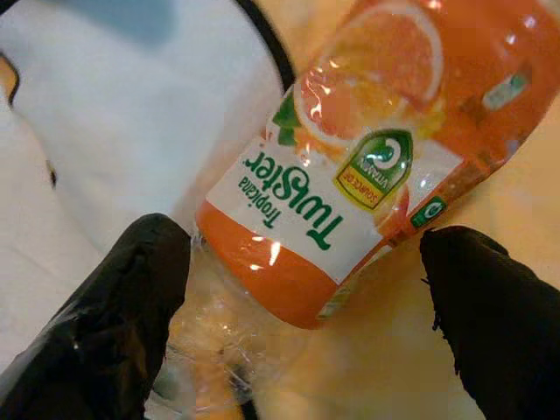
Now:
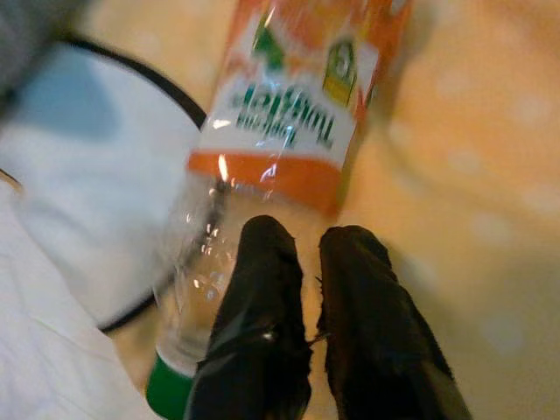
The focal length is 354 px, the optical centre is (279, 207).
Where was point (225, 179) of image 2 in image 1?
moved
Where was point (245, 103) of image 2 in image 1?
moved
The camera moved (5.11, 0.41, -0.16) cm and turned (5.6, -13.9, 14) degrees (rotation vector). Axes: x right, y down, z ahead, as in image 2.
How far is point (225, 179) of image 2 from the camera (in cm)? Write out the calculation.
In image 1: it moved, so can't triangulate
Depth by eye ≈ 11.6 cm
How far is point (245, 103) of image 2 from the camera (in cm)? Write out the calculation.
In image 1: it moved, so can't triangulate
Depth by eye ≈ 11.1 cm
